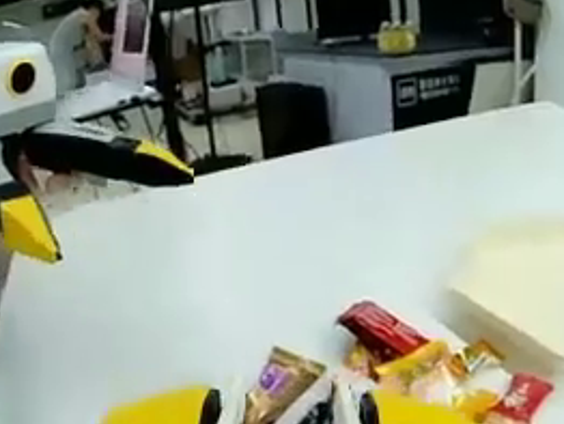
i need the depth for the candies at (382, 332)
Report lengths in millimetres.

313 millimetres

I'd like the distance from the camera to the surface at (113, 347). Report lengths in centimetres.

36.2 centimetres

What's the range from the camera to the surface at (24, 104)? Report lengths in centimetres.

28.3 centimetres

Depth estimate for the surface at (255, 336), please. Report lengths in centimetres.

36.5 centimetres

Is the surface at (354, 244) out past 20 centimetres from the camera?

Yes

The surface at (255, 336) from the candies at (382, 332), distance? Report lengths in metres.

0.108 metres

